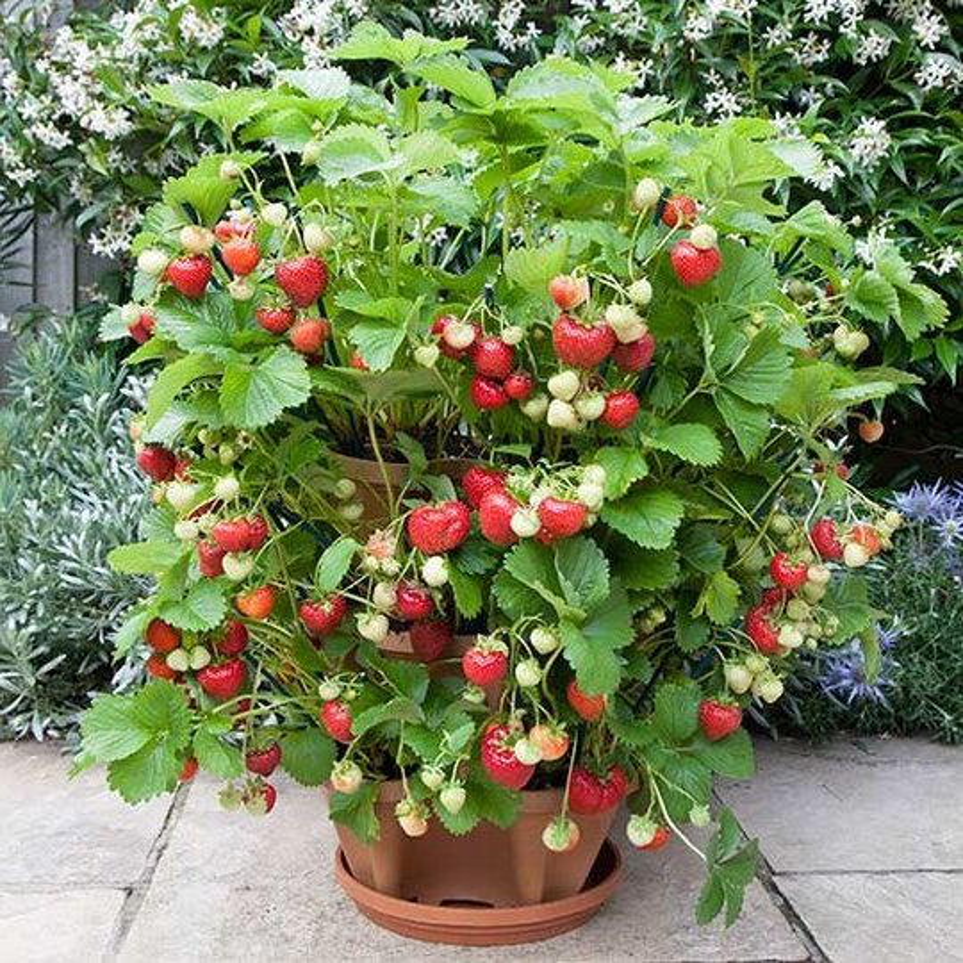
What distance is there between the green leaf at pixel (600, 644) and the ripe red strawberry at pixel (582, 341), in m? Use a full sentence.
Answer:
The green leaf at pixel (600, 644) and the ripe red strawberry at pixel (582, 341) are 0.22 meters apart.
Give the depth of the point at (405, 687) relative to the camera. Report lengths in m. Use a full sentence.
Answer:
The distance between the camera and the point at (405, 687) comes out to 1.51 meters.
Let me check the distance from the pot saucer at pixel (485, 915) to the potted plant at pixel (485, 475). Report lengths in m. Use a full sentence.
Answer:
Taking depth into account, the pot saucer at pixel (485, 915) and the potted plant at pixel (485, 475) are 0.38 meters apart.
